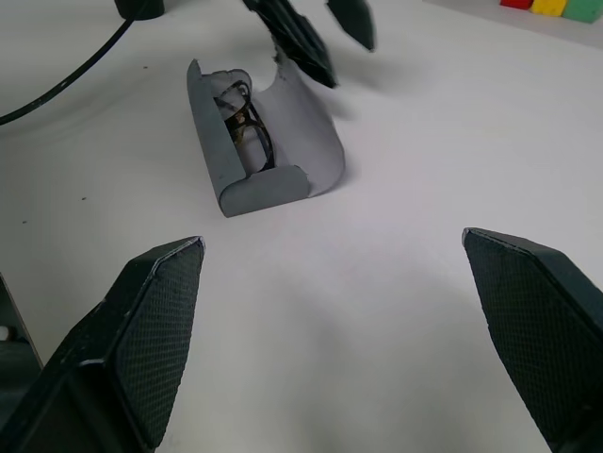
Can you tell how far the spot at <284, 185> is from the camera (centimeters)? 23.3 centimeters
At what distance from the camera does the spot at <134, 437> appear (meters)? 0.062 meters
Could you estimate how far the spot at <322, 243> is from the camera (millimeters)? 216 millimeters
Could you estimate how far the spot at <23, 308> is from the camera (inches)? 7.5 inches
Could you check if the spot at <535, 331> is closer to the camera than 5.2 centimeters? No
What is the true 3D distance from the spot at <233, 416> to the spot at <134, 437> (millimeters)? 88 millimeters
